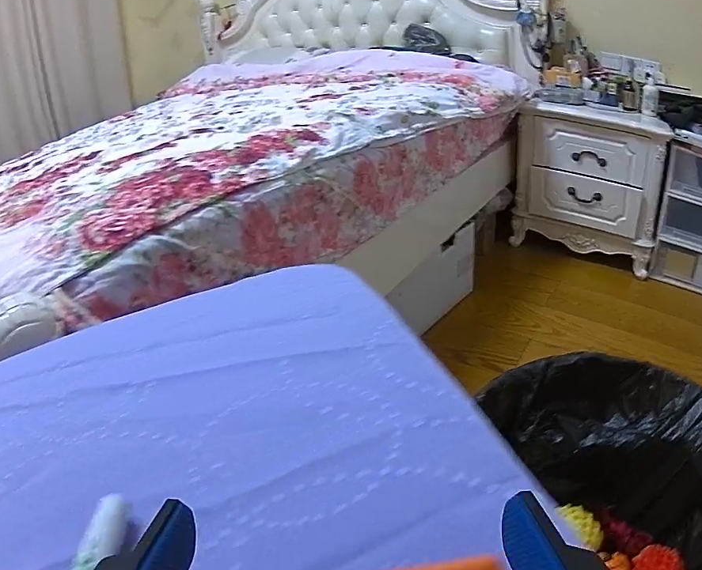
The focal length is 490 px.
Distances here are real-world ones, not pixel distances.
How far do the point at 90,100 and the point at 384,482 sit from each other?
3.108m

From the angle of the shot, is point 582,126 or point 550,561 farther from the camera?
point 582,126

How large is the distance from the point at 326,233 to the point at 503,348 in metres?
0.672

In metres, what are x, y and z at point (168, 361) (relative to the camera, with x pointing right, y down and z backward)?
(-0.114, 0.045, -0.287)

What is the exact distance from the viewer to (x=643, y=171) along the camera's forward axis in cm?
136.7

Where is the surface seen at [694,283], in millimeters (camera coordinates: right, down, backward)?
(1233, -70, -1440)

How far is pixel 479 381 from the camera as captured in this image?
3.780 feet

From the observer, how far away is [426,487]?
7.42 inches

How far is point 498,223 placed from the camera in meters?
1.792

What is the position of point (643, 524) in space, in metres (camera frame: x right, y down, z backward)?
(0.241, 0.181, -0.305)

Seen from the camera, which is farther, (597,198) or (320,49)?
(320,49)

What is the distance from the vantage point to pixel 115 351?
30.6 centimetres

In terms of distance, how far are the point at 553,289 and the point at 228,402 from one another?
1.438 meters

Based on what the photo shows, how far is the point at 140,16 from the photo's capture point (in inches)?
104.60

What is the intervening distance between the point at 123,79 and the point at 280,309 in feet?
10.169

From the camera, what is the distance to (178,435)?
0.753ft

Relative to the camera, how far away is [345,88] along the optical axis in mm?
1403

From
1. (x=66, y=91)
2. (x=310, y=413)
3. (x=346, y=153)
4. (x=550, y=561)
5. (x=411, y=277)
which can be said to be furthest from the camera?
(x=66, y=91)

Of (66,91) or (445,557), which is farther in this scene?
(66,91)

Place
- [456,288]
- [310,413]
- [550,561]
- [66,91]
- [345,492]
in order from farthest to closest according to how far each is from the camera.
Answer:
[66,91]
[456,288]
[310,413]
[345,492]
[550,561]

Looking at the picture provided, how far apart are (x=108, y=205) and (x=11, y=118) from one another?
2.366 metres

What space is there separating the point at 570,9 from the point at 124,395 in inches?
81.07

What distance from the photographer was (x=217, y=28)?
2.505m
